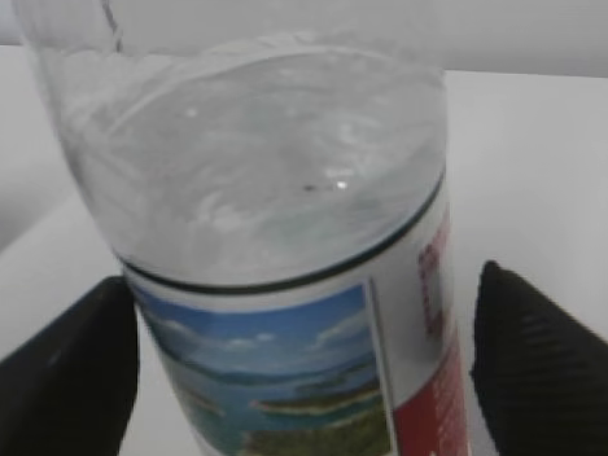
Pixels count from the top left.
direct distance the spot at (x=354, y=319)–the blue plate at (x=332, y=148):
no blue plate in this image
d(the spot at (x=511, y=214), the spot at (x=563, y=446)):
20.3 cm
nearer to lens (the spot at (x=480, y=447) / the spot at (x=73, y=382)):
the spot at (x=73, y=382)
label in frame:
yes
